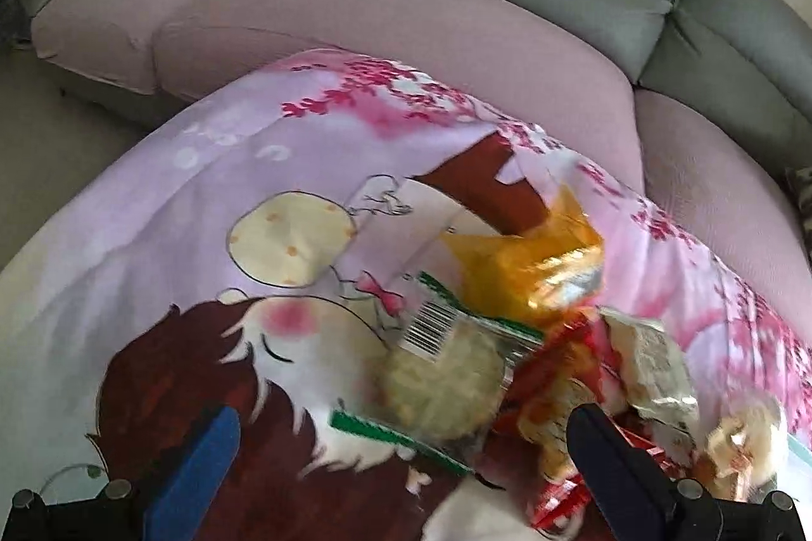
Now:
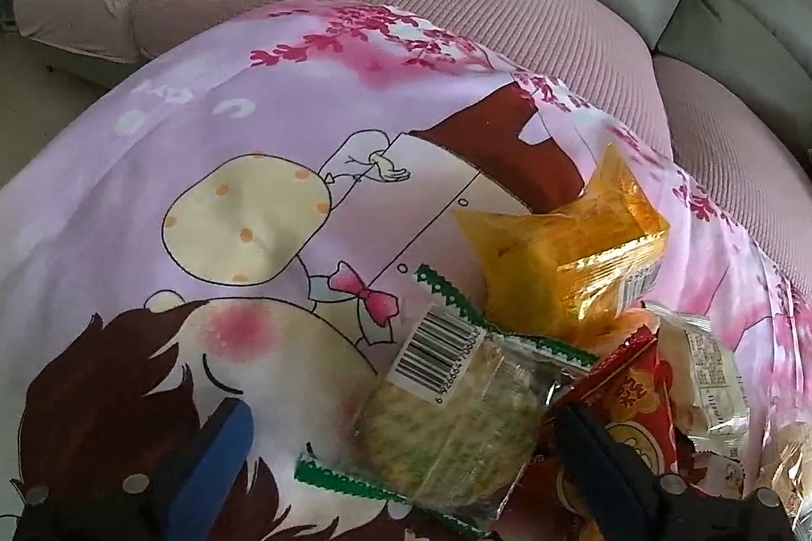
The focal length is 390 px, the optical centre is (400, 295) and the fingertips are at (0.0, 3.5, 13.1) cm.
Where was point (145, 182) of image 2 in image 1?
[207, 208]
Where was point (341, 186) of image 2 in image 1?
[361, 217]
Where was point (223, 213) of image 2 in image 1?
[274, 234]
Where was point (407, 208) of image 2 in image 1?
[410, 234]
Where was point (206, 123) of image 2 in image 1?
[252, 163]
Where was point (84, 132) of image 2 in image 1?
[142, 163]
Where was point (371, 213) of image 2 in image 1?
[384, 237]
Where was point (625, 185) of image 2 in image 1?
[574, 214]
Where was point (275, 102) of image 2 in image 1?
[306, 148]
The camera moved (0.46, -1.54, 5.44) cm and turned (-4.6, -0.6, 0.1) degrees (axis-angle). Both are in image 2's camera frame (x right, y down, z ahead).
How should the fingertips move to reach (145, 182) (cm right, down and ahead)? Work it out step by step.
Match in image 1: (207, 208)
Lens distortion: too large to triangulate
Estimated depth ≈ 14.0 cm
Right of the camera ≈ -11.3 cm
Down from the camera ≈ -5.0 cm
From the fingertips = (right, down, depth) − fingertips = (-11.3, -5.0, 14.0) − (0.0, 3.5, 13.1) = (-11.3, -8.5, 0.9) cm
Between the fingers? no
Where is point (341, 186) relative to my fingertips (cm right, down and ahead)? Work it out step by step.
Match in image 1: (361, 217)
Lens distortion: small
Corrected for the turn = (361, 217) rotated by (4.6, 0.6, -0.1) degrees = (364, 184)
Disparity in x = 364 − 341 = 23 px
Pixels from centre = 364 − 400 = -36 px
Depth = (focal length × move right − pixels from centre × move ahead) ÷ disparity = (390 × 0.46 − (-36) × 5.44) ÷ 23 = (179.4 − (-195.84)) ÷ 23 = 375.24 ÷ 23 = 16.3 cm
Right of the camera ≈ -2.6 cm
Down from the camera ≈ -4.7 cm
From the fingertips = (right, down, depth) − fingertips = (-2.6, -4.7, 16.3) − (0.0, 3.5, 13.1) = (-2.6, -8.2, 3.2) cm
Between the fingers? no
